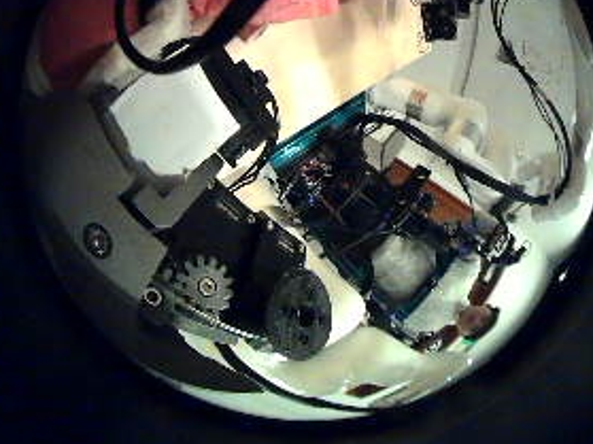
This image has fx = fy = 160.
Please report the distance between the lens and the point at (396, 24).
11.8 centimetres
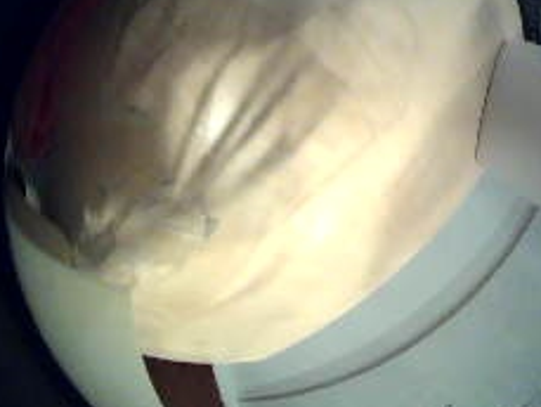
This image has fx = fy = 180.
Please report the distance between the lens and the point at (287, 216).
8.9 centimetres
